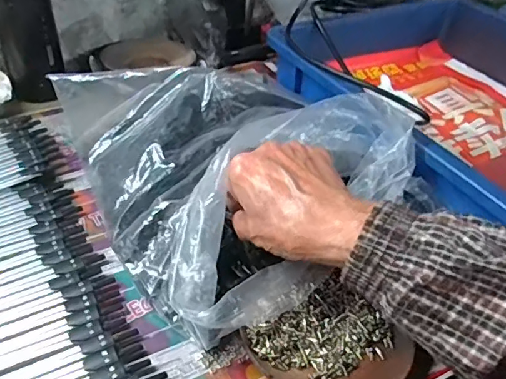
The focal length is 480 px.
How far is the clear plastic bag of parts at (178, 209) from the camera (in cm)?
42.1
